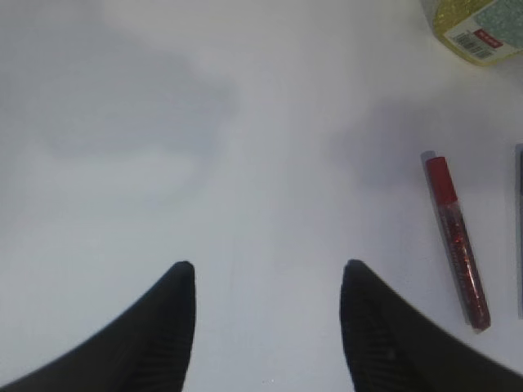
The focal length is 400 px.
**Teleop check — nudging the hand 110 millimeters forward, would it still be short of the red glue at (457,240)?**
yes

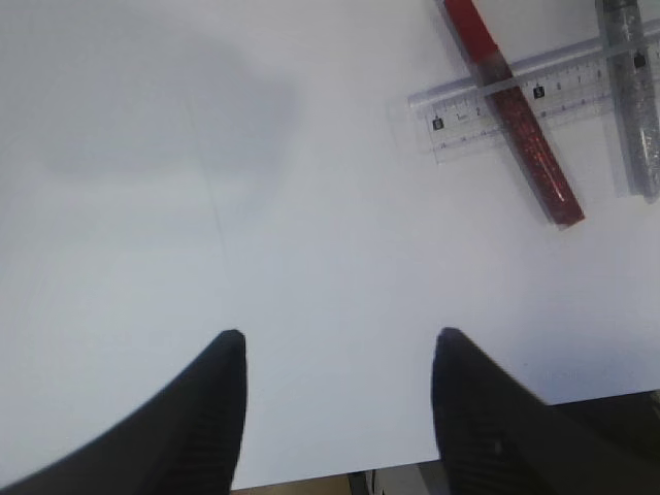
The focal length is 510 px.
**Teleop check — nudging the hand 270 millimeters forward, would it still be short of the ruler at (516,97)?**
no

